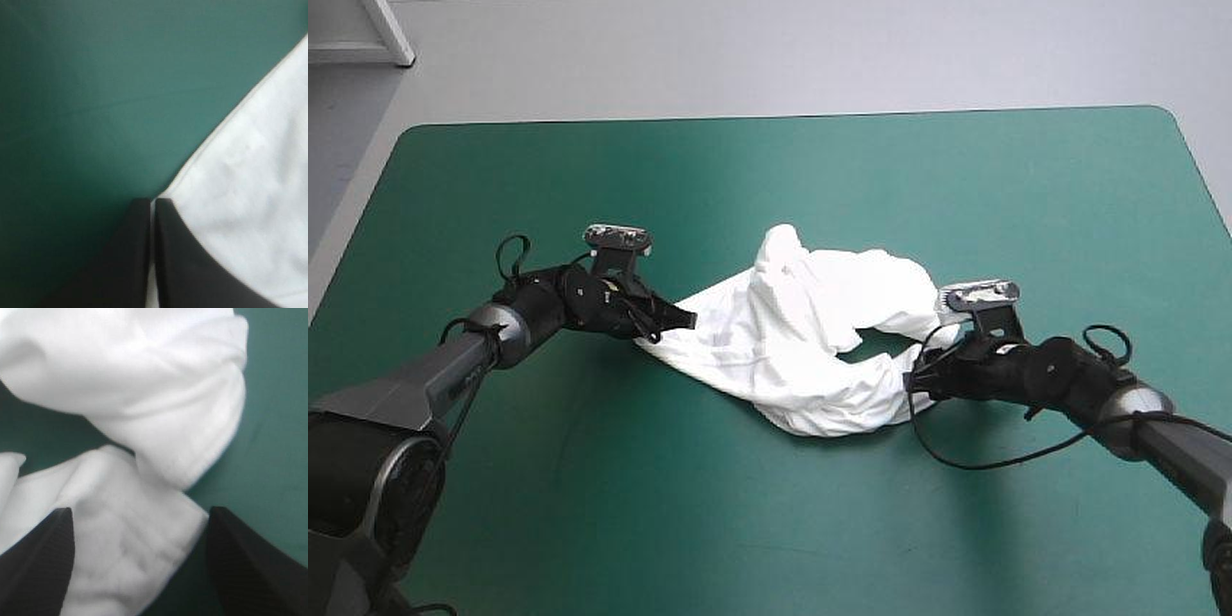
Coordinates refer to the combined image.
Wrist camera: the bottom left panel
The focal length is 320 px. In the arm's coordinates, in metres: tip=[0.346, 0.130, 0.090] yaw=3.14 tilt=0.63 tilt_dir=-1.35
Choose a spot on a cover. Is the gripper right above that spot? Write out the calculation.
Cover: pixel (68, 382)
Where the gripper would land: (139, 530)
Gap right in the image ~ -0.020 m
Gap up in the image ~ 0.047 m
Image right, in the arm's axes = (cos(yaw), sin(yaw)) = (cos(3.14), sin(3.14)) = (-1.000, 0.002)
Image up, in the arm's axes = (-sin(yaw), cos(yaw)) = (-0.002, -1.000)
Move = gap right * image right + gap up * image up = -0.020 * (-1.000, 0.002) + 0.047 * (-0.002, -1.000) = (0.020, -0.047) m
Goal = tip + move = (0.346, 0.130) + (0.020, -0.047) = (0.366, 0.083) m
Length of the move = sqrt(0.020**2 + (-0.047)**2) = 0.051 m
Lined up (within 0.02 m)? 0.051 >= 0.02, so no
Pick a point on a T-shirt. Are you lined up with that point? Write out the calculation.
T-shirt: pixel (122, 371)
Where the gripper would land: (139, 530)
Gap right in the image ~ -0.002 m
Gap up in the image ~ 0.050 m
Image right, in the arm's axes = (cos(yaw), sin(yaw)) = (cos(3.14), sin(3.14)) = (-1.000, 0.002)
Image up, in the arm's axes = (-sin(yaw), cos(yaw)) = (-0.002, -1.000)
Move = gap right * image right + gap up * image up = -0.002 * (-1.000, 0.002) + 0.050 * (-0.002, -1.000) = (0.002, -0.050) m
Goal = tip + move = (0.346, 0.130) + (0.002, -0.050) = (0.348, 0.080) m
Length of the move = sqrt(0.002**2 + (-0.050)**2) = 0.050 m
Lined up (within 0.02 m)? 0.050 >= 0.02, so no
